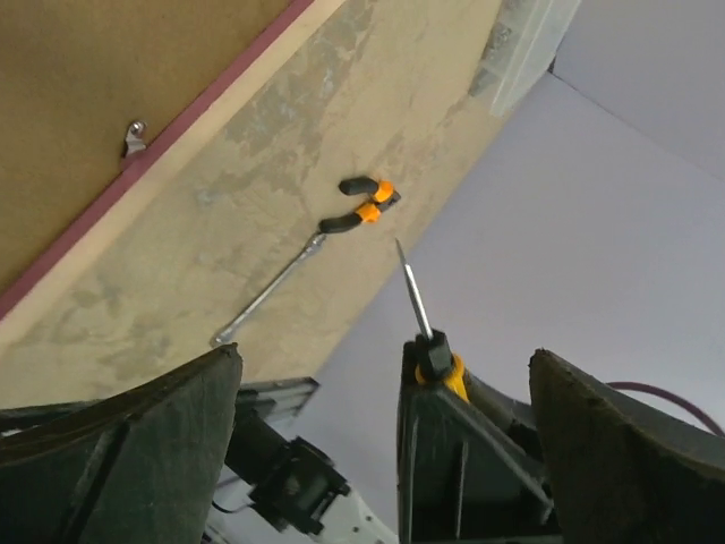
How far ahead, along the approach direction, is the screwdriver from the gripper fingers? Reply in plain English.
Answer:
0.016 meters from the fingertips.
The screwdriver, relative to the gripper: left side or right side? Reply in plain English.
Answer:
My answer: right.
